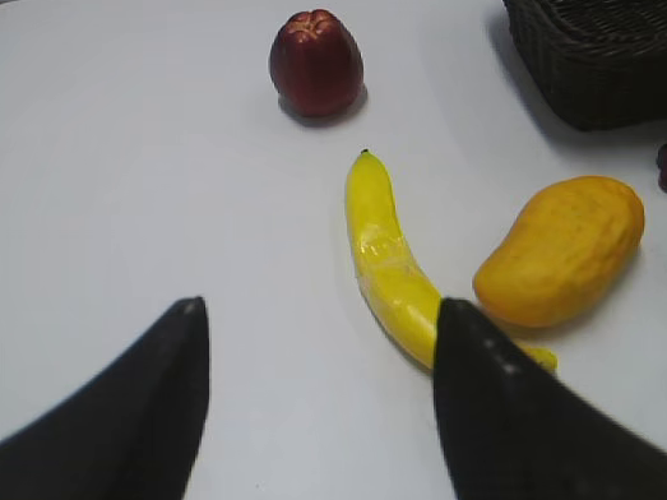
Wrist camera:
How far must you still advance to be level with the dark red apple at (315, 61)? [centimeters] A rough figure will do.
About 37 cm.
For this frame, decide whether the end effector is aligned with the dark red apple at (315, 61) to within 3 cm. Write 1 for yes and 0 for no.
1
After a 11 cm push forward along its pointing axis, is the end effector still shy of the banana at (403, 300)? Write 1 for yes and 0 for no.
1
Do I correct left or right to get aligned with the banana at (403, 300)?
Right, as far as I can tell.
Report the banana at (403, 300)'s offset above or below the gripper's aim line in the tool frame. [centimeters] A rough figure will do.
Go 13 cm down.
